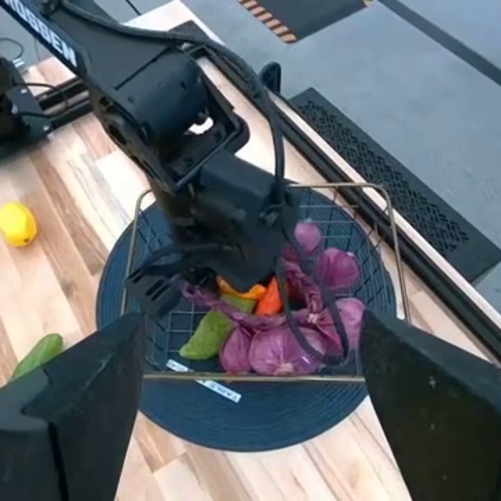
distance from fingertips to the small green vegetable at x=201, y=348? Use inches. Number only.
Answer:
16.9
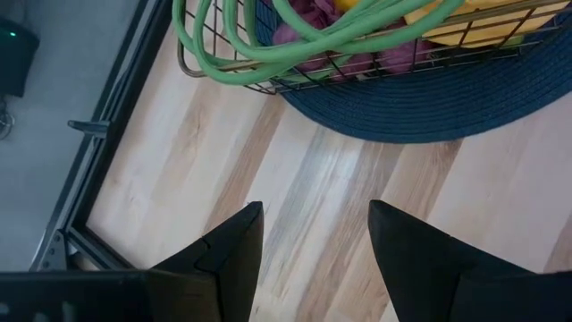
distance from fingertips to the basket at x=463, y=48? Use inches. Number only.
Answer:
8.8
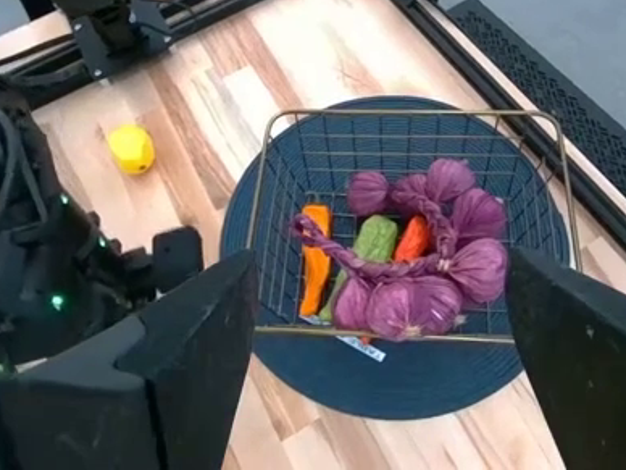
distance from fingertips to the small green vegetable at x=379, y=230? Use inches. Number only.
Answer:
17.1
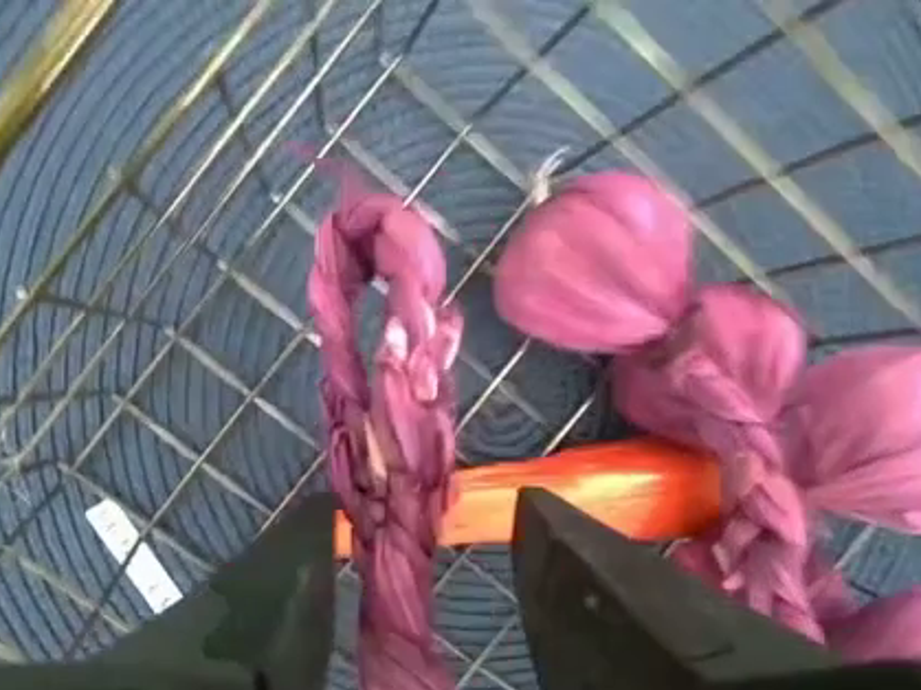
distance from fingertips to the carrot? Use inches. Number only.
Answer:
4.8
